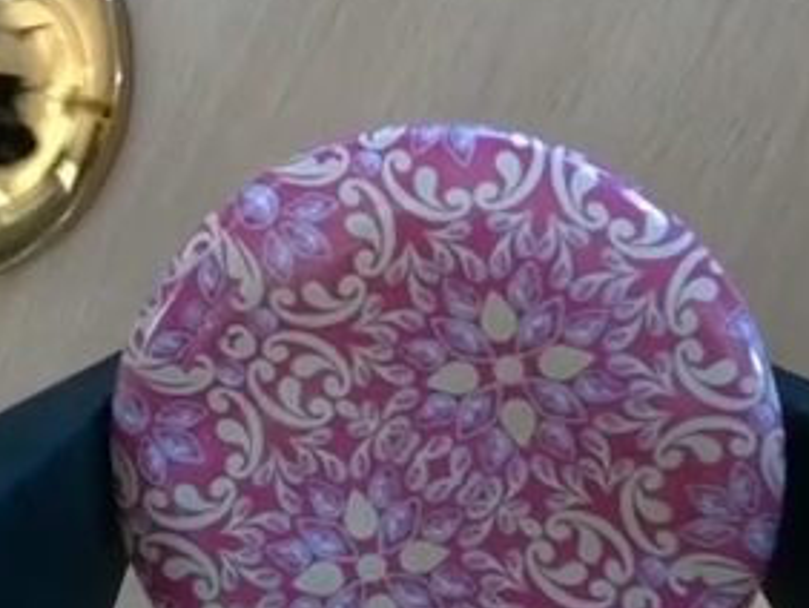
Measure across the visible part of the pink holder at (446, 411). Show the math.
Physical span ≈ 5.9 cm
Opposite edges: (116, 427), (781, 434)
Span in pixels = √((781 - 116)² + (434 - 427)²) = 665 px
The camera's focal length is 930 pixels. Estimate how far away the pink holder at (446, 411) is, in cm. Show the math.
Depth = focal length × physical span / span in pixels = 930 × 5.9 / 665 = 8.3 cm
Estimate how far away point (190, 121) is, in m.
0.14
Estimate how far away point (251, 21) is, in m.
0.14
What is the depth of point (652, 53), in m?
0.12
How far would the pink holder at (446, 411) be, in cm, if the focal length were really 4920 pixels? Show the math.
Depth = focal length × physical span / span in pixels = 4920 × 5.9 / 665 = 43.7 cm
